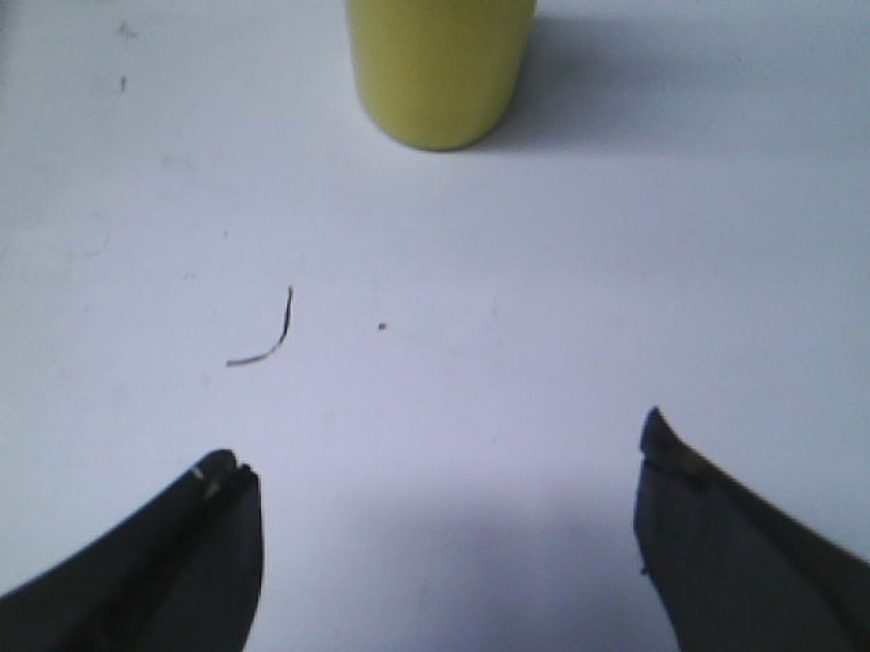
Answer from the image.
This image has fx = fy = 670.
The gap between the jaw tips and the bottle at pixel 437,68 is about 14.6 cm.
